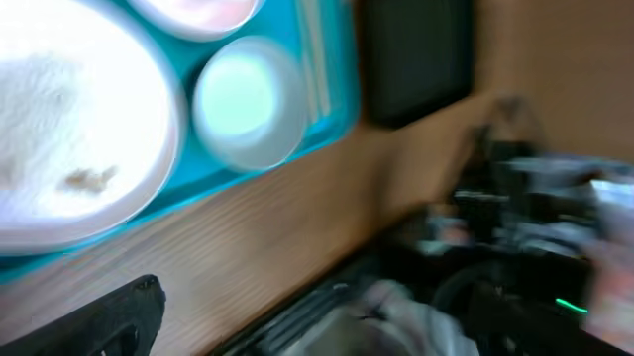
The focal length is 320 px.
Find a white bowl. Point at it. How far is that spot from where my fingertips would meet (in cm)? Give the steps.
Where the fingertips would meet: pixel (314, 292), depth ~ 9.5 cm
White bowl: pixel (250, 93), depth ~ 32.3 cm
Forward = object depth - fingertip depth = 32.3 - 9.5 = 22.8 cm
Right of the fingertips ~ -6.7 cm
Down from the fingertips ~ -12.0 cm
Straight-line distance = sqrt(forward**2 + right**2 + down**2) = sqrt(22.8**2 + (-6.7)**2 + (-12.0)**2) = 26.6 cm
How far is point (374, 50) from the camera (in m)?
0.41
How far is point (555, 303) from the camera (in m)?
0.30
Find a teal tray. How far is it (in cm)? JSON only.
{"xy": [201, 177], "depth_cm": 31.5}
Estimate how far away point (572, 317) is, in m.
0.29
